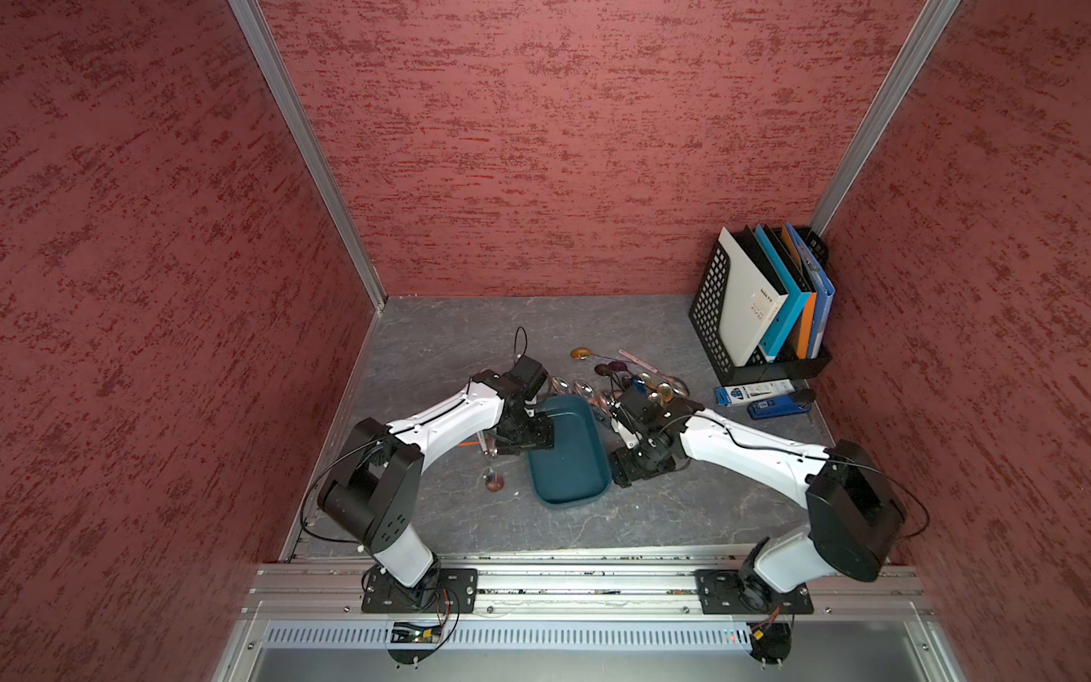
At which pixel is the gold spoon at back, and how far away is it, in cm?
(583, 353), 111.3 cm
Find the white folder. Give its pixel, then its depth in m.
(750, 299), 0.872 m
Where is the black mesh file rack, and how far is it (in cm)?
(711, 314), 106.7 cm
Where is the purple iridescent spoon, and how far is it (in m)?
(615, 366), 1.077 m
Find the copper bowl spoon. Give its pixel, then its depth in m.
(495, 482), 0.865 m
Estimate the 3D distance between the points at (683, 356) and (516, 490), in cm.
55.7
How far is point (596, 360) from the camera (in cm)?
109.2
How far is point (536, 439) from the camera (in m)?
0.784
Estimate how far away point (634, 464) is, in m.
0.757
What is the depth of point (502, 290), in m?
1.250
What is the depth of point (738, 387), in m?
1.023
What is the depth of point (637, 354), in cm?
109.7
